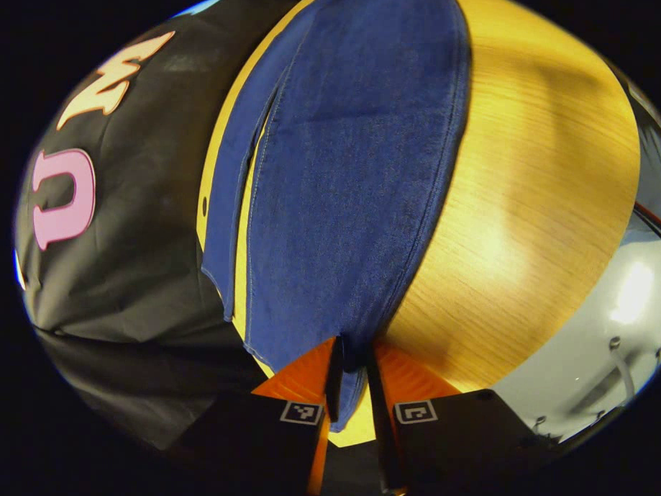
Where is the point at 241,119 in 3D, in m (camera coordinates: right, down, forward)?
(-0.158, -0.245, 0.313)

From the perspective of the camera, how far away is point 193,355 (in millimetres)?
600

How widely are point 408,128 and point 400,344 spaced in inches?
5.64

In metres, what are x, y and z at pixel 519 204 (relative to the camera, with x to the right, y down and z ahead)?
(0.080, -0.022, 0.072)

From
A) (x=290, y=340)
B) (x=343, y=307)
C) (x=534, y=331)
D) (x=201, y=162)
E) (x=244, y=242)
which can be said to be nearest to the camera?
(x=534, y=331)

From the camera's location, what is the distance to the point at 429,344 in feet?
0.36

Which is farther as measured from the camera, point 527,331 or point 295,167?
point 295,167

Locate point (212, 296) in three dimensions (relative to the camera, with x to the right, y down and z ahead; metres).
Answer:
(-0.456, 0.209, 0.784)

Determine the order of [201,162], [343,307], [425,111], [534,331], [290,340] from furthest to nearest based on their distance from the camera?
[201,162] → [290,340] → [343,307] → [425,111] → [534,331]

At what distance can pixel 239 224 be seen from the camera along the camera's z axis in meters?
0.32

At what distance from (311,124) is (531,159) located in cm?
16.2

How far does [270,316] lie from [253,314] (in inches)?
2.08

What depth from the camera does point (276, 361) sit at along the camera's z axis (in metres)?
0.24

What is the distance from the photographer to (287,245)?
19.8cm

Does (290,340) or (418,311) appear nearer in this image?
(418,311)

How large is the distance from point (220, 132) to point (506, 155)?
600 millimetres

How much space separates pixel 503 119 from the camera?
6.8 centimetres

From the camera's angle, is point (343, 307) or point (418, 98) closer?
point (418, 98)

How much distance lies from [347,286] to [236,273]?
0.26 meters

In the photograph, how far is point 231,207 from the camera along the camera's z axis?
1.077 ft

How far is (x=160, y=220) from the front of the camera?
54.9 centimetres

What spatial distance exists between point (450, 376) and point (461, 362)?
0.048 ft

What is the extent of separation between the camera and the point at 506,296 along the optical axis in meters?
0.08
